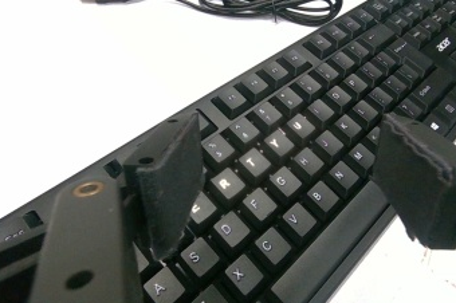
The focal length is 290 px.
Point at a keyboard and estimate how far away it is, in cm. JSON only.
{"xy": [415, 58], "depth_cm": 21.9}
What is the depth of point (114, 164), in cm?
14.7
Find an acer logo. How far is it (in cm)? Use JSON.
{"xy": [445, 43], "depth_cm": 24.0}
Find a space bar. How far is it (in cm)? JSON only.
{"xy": [294, 288], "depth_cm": 13.2}
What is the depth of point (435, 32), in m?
0.24
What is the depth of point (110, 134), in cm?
17.4
